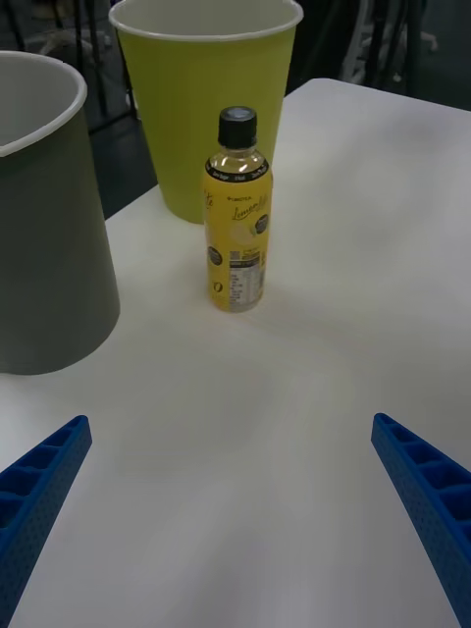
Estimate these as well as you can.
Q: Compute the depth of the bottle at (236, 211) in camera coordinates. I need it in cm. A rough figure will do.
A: I'd say 33 cm.
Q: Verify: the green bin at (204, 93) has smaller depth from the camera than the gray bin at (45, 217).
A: No
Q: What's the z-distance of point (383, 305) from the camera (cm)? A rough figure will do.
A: 44 cm, roughly.
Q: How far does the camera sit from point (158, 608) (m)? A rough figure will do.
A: Estimated at 0.26 m.
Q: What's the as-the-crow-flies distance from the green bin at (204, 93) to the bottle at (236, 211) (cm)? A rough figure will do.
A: Roughly 16 cm.
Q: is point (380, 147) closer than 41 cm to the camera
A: No
